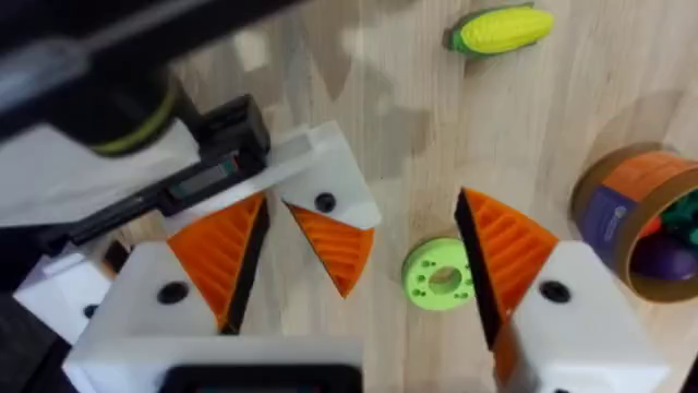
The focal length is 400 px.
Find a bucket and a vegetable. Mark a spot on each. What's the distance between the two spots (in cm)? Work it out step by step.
Bucket: pixel (638, 224), depth ≈ 34.5 cm
Vegetable: pixel (501, 30), depth ≈ 32.3 cm
Difference in the image plane ≈ 20.4 cm
Depth difference = 34.5 − 32.3 = 2.2 cm
Total distance = √(difference in the image plane² + depth difference²) = √(20.4² + 2.2²) = 20.5 cm
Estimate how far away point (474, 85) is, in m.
0.368
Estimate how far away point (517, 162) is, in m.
0.409
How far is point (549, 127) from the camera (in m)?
0.397
